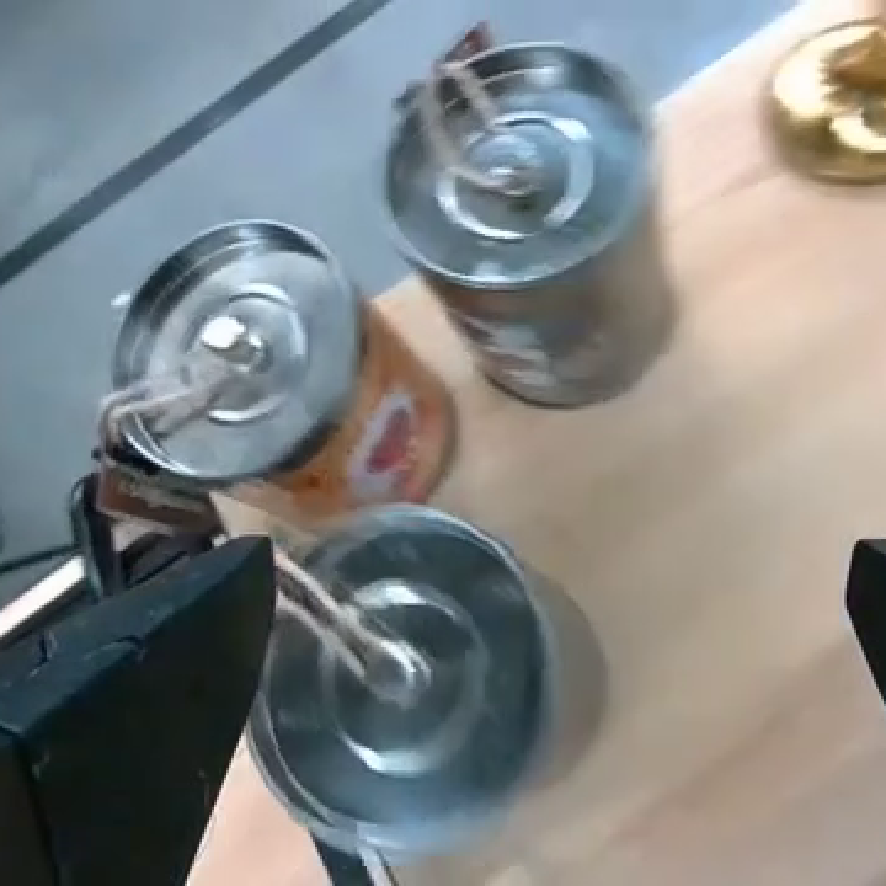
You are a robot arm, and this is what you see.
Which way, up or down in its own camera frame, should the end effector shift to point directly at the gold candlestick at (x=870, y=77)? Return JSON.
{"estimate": "up"}
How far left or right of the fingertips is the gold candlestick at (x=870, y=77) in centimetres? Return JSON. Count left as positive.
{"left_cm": -11.7}
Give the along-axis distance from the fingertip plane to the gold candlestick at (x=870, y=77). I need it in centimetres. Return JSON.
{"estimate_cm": 19.7}
